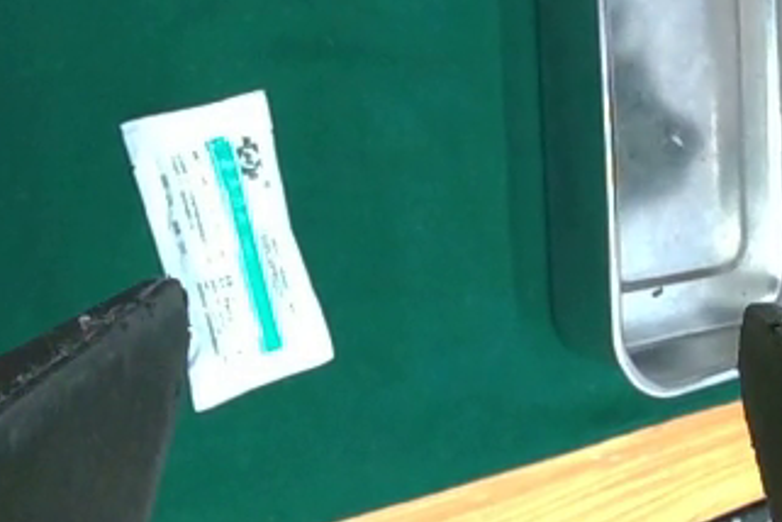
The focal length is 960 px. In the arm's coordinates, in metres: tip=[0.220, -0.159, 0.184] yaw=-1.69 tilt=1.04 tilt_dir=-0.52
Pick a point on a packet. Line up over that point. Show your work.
Packet: at (232, 245)
Where the gripper would land: (152, 271)
Offset right in the picture ≈ 0.025 m
Offset up in the picture ≈ 0.008 m
Picture right, in the arm's axes = (cos(yaw), sin(yaw)) = (cos(-1.69), sin(-1.69)) = (-0.119, -0.993)
Picture up, in the arm's axes = (-sin(yaw), cos(yaw)) = (0.993, -0.119)
Move = offset right × picture right + offset up × picture up = 0.025 × (-0.119, -0.993) + 0.008 × (0.993, -0.119) = (0.005, -0.026) m
New position = tip + move = (0.220, -0.159) + (0.005, -0.026) = (0.225, -0.185) m
Length of the move = √(0.005² + (-0.026)²) = 0.026 m
Lined up to begin with (within 0.02 m)? 0.026 ≥ 0.02, so no
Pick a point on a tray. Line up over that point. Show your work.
Tray: at (734, 167)
Where the gripper would land: (152, 271)
Offset right in the picture ≈ 0.264 m
Offset up in the picture ≈ 0.049 m
Picture right, in the arm's axes = (cos(yaw), sin(yaw)) = (cos(-1.69), sin(-1.69)) = (-0.119, -0.993)
Picture up, in the arm's axes = (-sin(yaw), cos(yaw)) = (0.993, -0.119)
Move = offset right × picture right + offset up × picture up = 0.264 × (-0.119, -0.993) + 0.049 × (0.993, -0.119) = (0.017, -0.268) m
New position = tip + move = (0.220, -0.159) + (0.017, -0.268) = (0.237, -0.427) m
Length of the move = √(0.017² + (-0.268)²) = 0.269 m
Lined up to begin with (within 0.02 m)? 0.269 ≥ 0.02, so no
